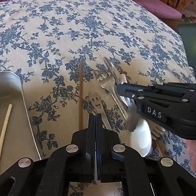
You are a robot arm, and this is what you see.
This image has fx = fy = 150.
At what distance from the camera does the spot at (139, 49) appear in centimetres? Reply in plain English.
Along the camera's viewing axis, the spot at (139, 49) is 35.9 centimeters out.

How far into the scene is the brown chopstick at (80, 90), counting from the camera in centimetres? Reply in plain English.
Measured from the camera, the brown chopstick at (80, 90) is 25.3 centimeters away.

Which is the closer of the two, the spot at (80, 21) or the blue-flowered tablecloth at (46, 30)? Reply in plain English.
In the depth comparison of the spot at (80, 21) and the blue-flowered tablecloth at (46, 30), the closer one is the blue-flowered tablecloth at (46, 30).

